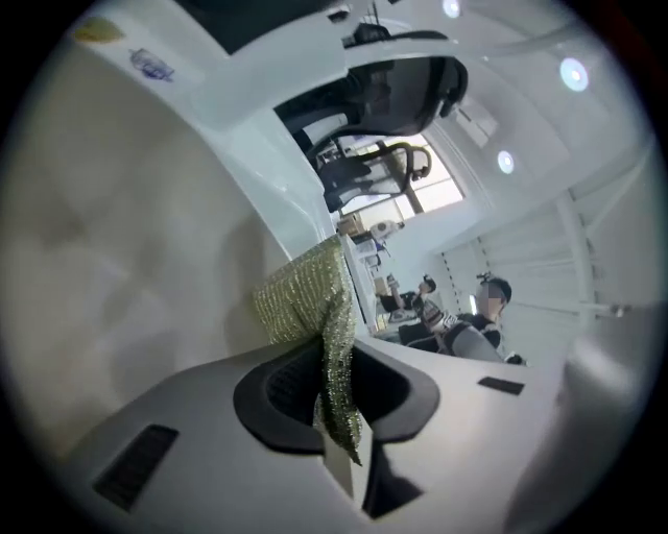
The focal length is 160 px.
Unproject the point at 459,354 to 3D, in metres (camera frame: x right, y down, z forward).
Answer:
(0.092, 0.066, 0.085)

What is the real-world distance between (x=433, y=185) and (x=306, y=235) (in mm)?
5737

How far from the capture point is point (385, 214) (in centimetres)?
464.7

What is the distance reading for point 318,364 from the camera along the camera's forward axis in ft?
0.280

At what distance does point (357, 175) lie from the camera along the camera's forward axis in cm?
92.3

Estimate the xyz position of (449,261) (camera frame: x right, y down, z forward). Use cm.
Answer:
(311.4, -4.1, 360.9)

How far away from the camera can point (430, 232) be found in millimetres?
4008

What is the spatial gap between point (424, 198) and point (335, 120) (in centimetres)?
508.6

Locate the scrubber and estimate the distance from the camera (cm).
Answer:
[312,304], 10.2 cm

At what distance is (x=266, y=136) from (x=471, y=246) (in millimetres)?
4939

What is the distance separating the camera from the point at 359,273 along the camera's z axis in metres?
0.692

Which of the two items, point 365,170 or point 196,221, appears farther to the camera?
point 365,170

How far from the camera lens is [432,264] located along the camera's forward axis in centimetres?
378.6

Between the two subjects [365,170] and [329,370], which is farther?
[365,170]

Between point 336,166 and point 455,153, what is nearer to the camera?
point 336,166

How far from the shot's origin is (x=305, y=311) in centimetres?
10.4

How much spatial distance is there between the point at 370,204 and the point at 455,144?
3.443m

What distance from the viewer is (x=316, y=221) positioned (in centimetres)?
27.1
